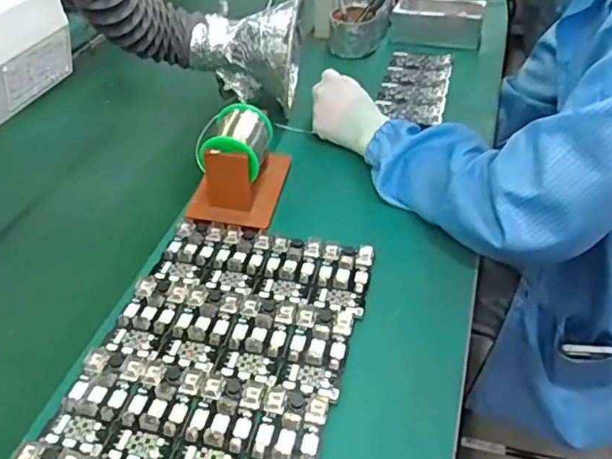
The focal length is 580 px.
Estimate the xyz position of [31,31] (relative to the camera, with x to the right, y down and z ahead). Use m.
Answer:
(-0.272, -0.195, 0.555)

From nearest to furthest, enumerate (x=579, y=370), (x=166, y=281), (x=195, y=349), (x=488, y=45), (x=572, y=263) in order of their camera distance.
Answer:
(x=195, y=349), (x=166, y=281), (x=572, y=263), (x=579, y=370), (x=488, y=45)

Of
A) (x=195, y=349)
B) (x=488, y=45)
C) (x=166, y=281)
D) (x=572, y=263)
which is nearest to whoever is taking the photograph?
(x=195, y=349)

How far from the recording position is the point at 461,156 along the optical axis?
632 mm

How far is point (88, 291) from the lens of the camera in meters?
0.599

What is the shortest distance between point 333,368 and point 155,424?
0.159 meters

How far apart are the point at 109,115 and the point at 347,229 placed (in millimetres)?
479

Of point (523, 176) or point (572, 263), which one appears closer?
point (523, 176)

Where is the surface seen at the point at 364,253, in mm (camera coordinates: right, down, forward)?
(61, 26, 610)

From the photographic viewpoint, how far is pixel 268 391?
497 millimetres

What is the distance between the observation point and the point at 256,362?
0.516 meters

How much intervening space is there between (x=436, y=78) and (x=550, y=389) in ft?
1.633

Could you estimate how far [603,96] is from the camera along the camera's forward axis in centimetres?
53.3

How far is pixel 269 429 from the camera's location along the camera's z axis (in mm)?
470

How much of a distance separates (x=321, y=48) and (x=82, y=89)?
1.321 feet

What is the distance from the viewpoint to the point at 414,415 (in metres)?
0.483

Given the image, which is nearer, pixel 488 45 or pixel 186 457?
pixel 186 457

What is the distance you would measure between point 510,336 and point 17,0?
0.750 m

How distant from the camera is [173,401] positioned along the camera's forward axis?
488mm

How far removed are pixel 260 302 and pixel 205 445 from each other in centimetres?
15.4

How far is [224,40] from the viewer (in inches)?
29.98

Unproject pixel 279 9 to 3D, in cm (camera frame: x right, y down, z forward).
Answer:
(-3.4, -28.4, 74.2)

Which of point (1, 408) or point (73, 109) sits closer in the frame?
point (1, 408)
